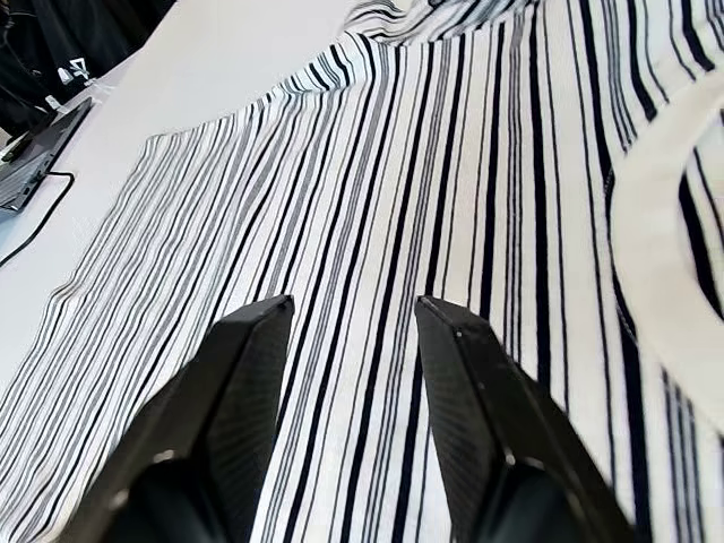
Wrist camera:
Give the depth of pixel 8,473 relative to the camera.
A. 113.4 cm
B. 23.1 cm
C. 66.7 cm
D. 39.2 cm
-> B
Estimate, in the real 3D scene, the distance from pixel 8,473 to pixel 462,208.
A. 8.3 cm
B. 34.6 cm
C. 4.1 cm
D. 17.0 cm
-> B
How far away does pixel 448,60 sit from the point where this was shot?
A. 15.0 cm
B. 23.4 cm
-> B
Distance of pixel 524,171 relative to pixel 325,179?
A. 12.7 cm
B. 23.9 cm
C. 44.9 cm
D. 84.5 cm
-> A
